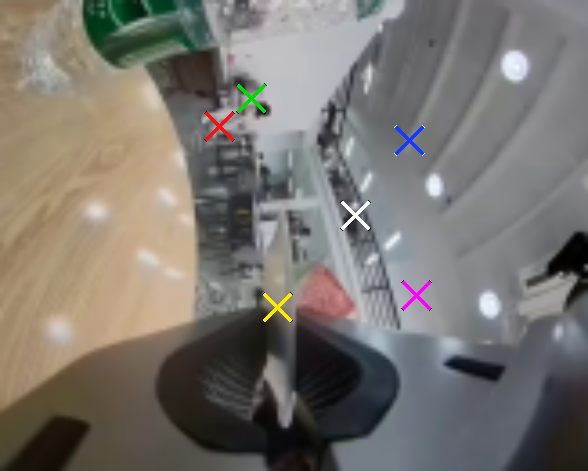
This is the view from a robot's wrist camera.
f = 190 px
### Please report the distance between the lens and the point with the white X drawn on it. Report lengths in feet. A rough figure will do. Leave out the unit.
18

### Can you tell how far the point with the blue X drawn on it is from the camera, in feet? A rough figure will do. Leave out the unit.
16

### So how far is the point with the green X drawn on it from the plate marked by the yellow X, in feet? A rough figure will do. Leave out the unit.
10

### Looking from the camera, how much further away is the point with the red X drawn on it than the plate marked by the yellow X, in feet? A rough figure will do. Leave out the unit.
8

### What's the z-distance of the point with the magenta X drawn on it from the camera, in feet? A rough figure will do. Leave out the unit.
14

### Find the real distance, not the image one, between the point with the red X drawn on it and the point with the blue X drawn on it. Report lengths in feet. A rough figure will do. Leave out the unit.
17

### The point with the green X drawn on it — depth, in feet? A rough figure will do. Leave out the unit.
8

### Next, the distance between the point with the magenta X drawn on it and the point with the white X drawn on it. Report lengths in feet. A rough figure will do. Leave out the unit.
9

